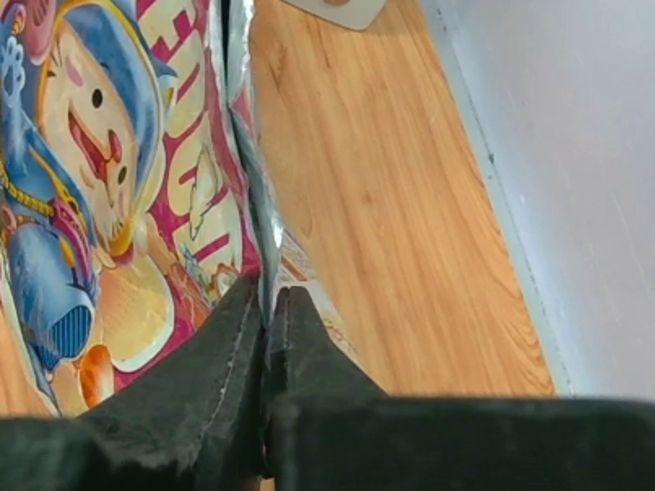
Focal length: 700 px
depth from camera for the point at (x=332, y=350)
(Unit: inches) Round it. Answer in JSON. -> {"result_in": 4}
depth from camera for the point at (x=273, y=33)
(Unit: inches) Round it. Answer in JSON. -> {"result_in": 20}
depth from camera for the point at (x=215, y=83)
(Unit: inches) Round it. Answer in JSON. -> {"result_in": 6}
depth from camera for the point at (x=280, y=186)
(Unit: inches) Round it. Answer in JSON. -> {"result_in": 18}
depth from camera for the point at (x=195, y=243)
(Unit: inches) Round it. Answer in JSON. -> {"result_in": 7}
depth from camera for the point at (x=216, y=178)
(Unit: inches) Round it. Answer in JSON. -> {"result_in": 6}
